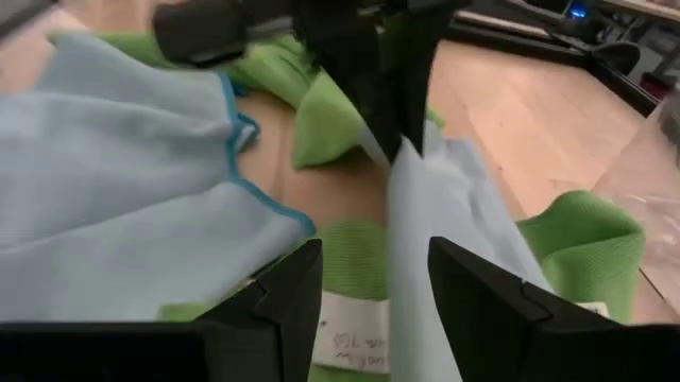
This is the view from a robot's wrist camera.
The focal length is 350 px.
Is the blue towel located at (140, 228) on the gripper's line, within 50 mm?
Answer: no
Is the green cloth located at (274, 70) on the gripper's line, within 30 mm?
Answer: no
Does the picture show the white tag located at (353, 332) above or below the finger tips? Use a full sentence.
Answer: In the picture, the white tag located at (353, 332) is below the finger tips.
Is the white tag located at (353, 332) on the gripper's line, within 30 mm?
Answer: no
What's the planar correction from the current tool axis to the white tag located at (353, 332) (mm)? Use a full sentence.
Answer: In the gripper's own frame, pointing the fingers straight at the white tag located at (353, 332) calls for a shift of 5 mm left and 65 mm down.
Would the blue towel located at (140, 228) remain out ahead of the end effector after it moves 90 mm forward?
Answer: no
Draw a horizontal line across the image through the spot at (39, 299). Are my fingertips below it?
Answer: No.
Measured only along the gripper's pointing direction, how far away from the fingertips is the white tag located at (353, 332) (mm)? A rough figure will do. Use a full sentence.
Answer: For the fingertips to be even with the white tag located at (353, 332), the arm must advance 34 mm.
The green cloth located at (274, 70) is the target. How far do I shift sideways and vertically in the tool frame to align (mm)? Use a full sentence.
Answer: The sideways and vertical offset from the gripper's axis to the green cloth located at (274, 70) is 67 mm left and 50 mm up.
